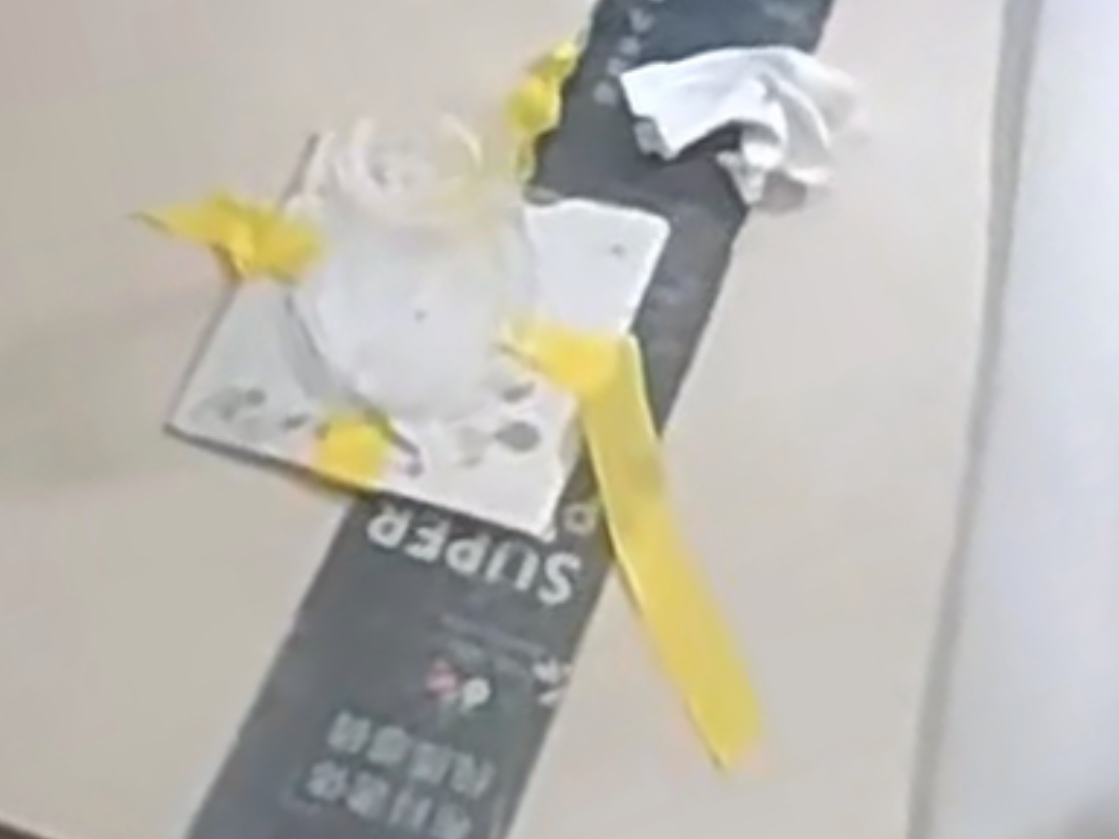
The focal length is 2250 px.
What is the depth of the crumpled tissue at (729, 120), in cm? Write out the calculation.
Edge pixels: (623, 102), (852, 102)
Actual size ≈ 5.7 cm
Apparent size = 852 - 623 = 229 px
Depth = focal length · actual size / apparent size = 2250 · 5.7 / 229 = 56.0 cm
